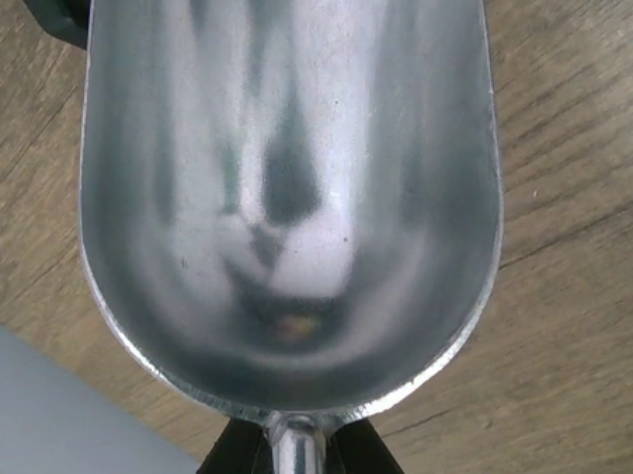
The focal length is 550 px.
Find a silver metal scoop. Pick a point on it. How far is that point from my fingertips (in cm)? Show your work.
Where the fingertips would meet: pixel (299, 418), depth ≈ 9.5 cm
Silver metal scoop: pixel (292, 209), depth ≈ 9.3 cm
Ahead = object depth - fingertip depth = 9.3 - 9.5 = -0.2 cm
Right of the fingertips ≈ -0.1 cm
Down from the fingertips ≈ -3.6 cm
Distance = √(ahead² + right² + down²) = √((-0.2)² + (-0.1)² + (-3.6)²) = 3.6 cm
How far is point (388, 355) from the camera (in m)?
0.08
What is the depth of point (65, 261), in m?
0.29
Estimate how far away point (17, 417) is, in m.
0.38
